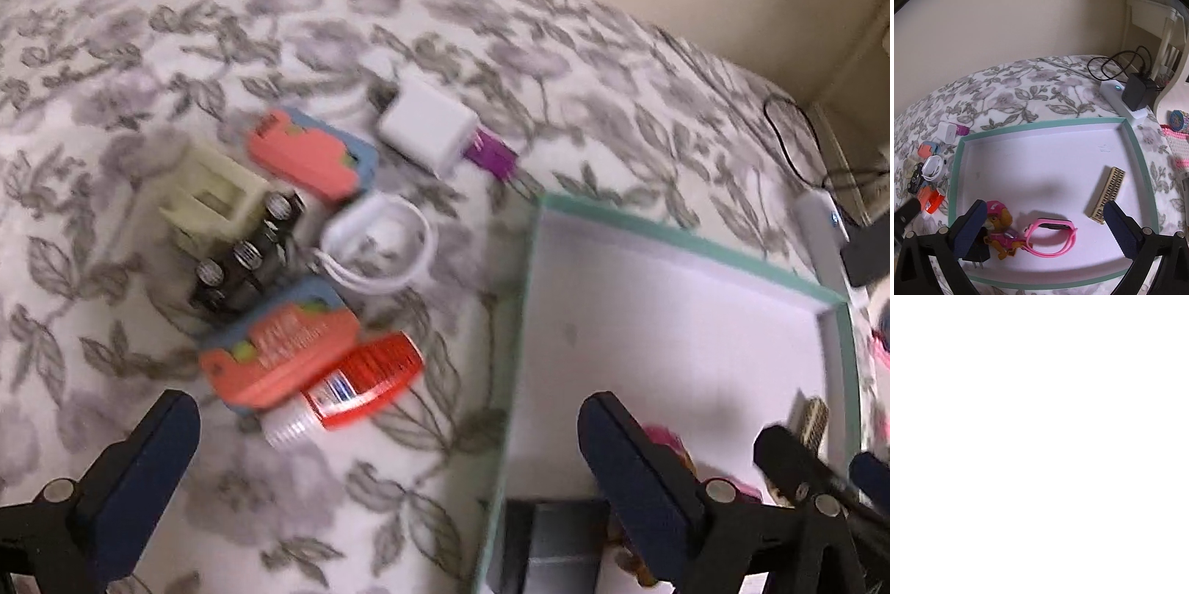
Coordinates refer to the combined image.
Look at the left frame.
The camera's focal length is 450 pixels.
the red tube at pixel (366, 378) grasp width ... 24 millimeters
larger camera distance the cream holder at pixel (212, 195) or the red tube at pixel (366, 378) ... the cream holder
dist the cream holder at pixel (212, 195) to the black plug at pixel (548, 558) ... 227 millimeters
